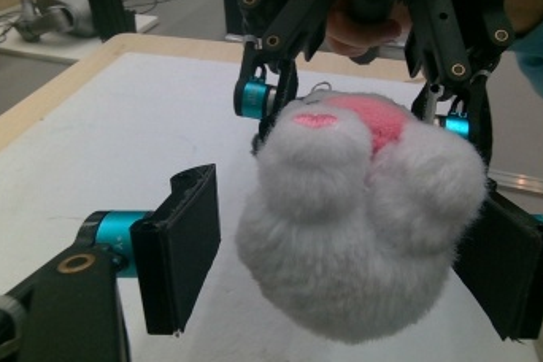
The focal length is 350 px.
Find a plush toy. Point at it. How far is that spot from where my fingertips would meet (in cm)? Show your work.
Where the fingertips would meet: pixel (323, 194), depth ≈ 11.4 cm
Plush toy: pixel (364, 200), depth ≈ 5.3 cm
Ahead = object depth - fingertip depth = 5.3 - 11.4 = -6.1 cm
Right of the fingertips ≈ 0.1 cm
Down from the fingertips ≈ -0.3 cm
Straight-line distance = sqrt(ahead^2 + right^2 + down^2) = sqrt((-6.1)^2 + 0.1^2 + (-0.3)^2) = 6.1 cm
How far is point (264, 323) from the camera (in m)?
0.244
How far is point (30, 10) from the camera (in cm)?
198.0
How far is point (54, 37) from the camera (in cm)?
202.9
